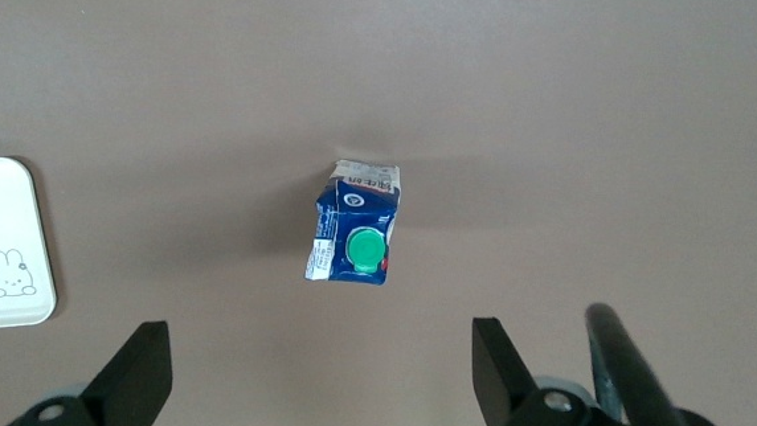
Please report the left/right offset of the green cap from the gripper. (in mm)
22 right
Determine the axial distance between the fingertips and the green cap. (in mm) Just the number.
252
